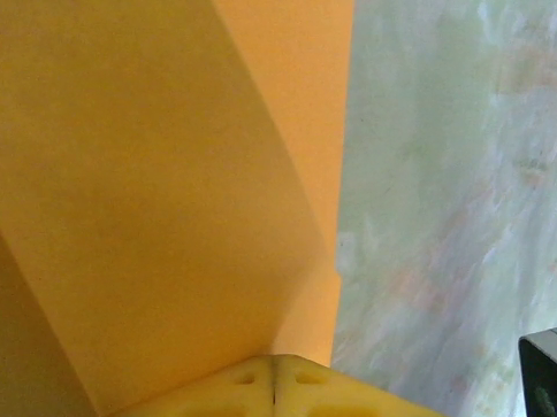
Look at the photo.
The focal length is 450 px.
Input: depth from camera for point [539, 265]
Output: 303 mm
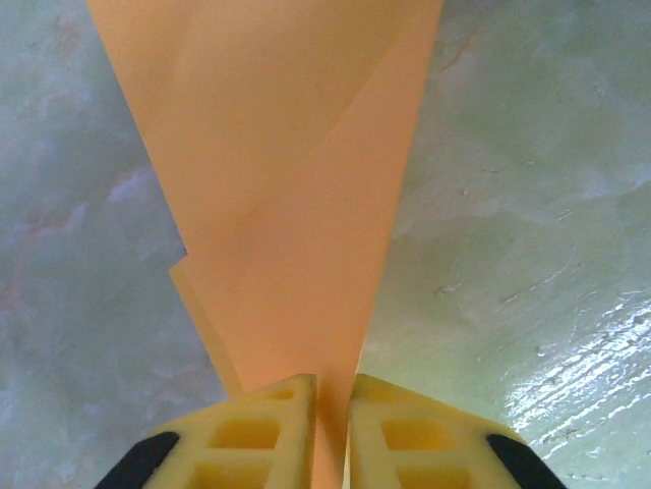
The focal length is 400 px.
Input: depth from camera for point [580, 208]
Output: 102 mm
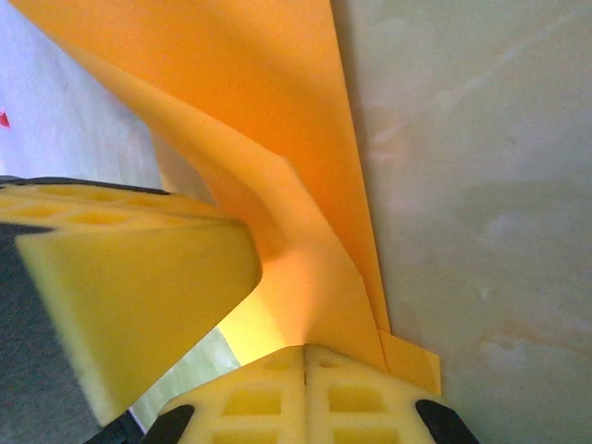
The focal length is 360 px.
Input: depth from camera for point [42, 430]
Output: 60 mm
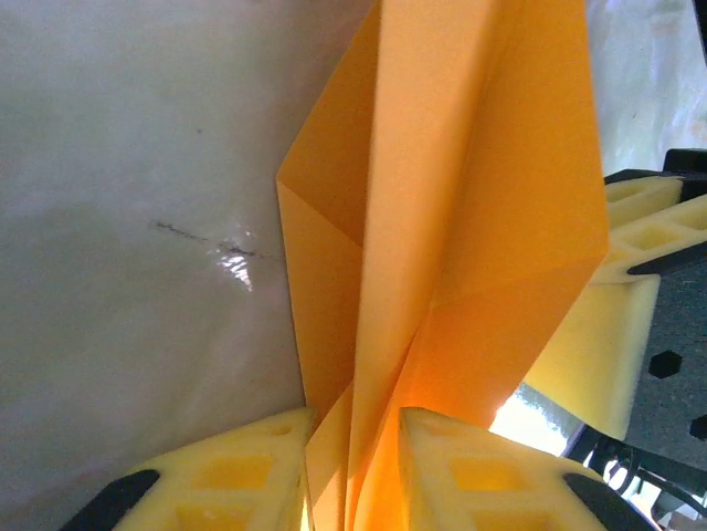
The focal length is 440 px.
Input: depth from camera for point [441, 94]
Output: 63 mm
